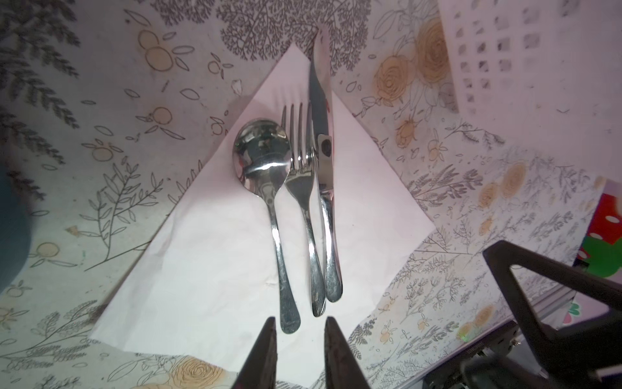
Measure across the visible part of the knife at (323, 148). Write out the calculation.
Actual span ~ 18.7 cm
Edge pixels: (318, 32), (331, 301)
Apparent span = sqrt((331 - 318)**2 + (301 - 32)**2) = 269 px
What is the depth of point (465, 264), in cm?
26.3
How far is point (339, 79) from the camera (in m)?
0.140
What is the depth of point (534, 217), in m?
0.288
